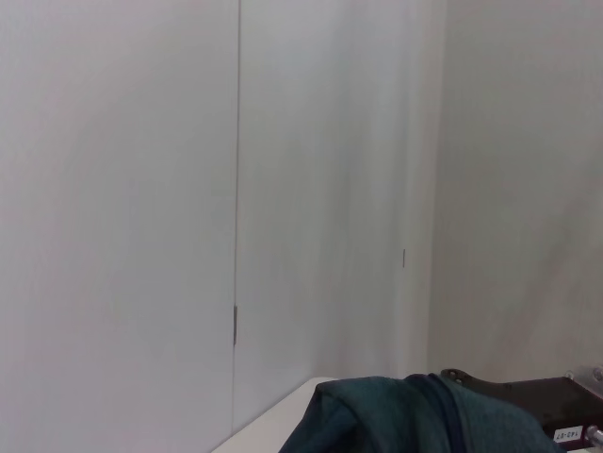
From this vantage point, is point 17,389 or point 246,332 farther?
point 246,332

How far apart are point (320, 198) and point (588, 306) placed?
2.935ft

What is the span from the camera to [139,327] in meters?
0.48

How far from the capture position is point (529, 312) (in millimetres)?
1436

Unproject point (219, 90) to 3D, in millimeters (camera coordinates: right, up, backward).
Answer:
(-74, 136, -563)

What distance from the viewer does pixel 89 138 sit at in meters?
0.42

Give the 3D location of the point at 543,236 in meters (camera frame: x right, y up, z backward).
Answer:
(0.605, -0.018, -1.413)

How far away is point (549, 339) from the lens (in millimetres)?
1417

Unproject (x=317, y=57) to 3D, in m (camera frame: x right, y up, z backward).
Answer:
(0.030, 0.230, -0.769)

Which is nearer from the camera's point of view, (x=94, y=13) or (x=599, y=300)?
(x=94, y=13)

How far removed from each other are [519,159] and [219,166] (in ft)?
3.53

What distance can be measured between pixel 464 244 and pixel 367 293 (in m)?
0.56

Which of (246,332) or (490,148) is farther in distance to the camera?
(490,148)

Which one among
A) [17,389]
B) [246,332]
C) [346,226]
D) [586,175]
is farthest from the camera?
[586,175]

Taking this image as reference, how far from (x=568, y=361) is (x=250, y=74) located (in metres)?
1.17

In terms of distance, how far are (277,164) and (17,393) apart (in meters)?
0.39

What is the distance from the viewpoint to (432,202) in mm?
1515

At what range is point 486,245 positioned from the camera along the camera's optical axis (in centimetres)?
148.3

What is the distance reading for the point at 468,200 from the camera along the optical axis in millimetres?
1503

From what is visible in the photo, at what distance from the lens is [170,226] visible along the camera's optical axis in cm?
50.6

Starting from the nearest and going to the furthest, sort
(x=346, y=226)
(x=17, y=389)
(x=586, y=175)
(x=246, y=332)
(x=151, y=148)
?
1. (x=17, y=389)
2. (x=151, y=148)
3. (x=246, y=332)
4. (x=346, y=226)
5. (x=586, y=175)

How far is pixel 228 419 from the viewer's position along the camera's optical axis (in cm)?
62.0

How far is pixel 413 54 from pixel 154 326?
3.037 feet
